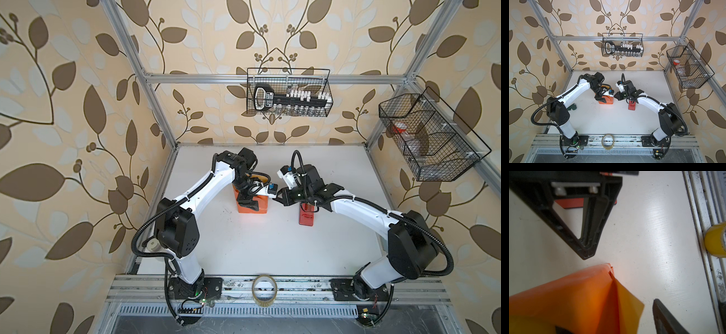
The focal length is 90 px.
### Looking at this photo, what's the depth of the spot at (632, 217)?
Roughly 256 mm

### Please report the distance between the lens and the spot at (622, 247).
Roughly 257 mm

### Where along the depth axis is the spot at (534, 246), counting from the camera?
Roughly 277 mm

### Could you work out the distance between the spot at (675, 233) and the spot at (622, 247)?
Roughly 159 mm

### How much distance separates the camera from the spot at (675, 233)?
Roughly 246 mm

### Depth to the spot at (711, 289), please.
Roughly 234 mm

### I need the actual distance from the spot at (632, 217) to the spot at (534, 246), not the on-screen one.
Roughly 287 mm

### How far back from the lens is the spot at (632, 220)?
Roughly 256 mm

